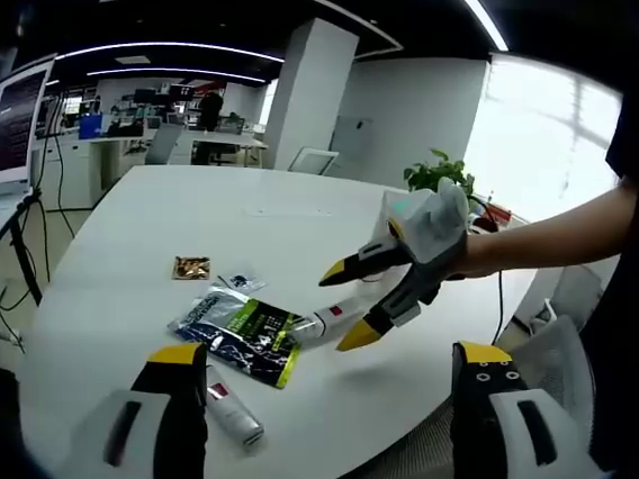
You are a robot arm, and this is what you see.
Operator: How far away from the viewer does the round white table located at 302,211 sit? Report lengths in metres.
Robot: Around 0.724 metres.
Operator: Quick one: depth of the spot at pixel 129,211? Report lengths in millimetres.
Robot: Around 461 millimetres.
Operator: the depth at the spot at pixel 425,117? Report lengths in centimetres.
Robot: Around 251.0 centimetres.
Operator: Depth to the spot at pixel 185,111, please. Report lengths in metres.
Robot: Around 3.893 metres.
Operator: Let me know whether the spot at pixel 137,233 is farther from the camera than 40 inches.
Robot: Nope.
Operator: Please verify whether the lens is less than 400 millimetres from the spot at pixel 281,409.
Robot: Yep.
